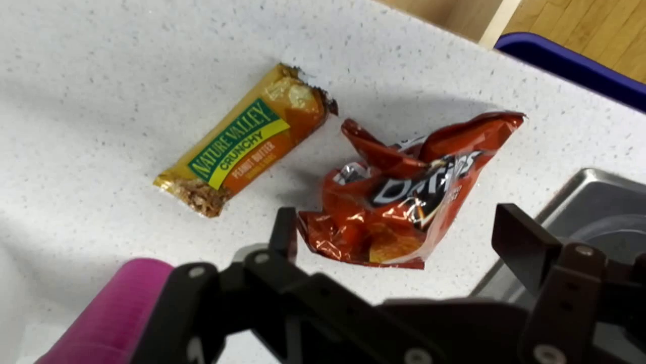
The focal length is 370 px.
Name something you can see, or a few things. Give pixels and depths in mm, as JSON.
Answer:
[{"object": "yellow-green Nature Valley bar", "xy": [242, 141], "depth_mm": 227}]

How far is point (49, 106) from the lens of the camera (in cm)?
23.8

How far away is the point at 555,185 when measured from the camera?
264 mm

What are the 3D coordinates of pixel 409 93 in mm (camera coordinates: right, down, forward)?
(52, -55, 231)

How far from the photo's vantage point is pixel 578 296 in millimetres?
90

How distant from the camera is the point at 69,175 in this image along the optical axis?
0.861ft

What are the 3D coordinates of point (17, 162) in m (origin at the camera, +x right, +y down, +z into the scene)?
(-0.214, -0.014, 0.258)

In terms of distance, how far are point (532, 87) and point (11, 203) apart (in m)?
0.370

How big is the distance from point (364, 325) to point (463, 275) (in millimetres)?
254

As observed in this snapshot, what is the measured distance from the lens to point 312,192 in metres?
0.268

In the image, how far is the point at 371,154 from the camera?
0.730 ft

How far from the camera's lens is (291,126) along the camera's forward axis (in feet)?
0.720

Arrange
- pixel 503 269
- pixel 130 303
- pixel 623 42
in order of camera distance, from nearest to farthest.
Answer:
pixel 130 303 → pixel 503 269 → pixel 623 42

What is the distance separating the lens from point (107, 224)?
28.3 centimetres

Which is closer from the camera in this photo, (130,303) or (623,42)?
(130,303)

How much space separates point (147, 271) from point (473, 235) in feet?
0.833

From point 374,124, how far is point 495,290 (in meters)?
0.186

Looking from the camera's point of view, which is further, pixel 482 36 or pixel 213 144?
pixel 482 36
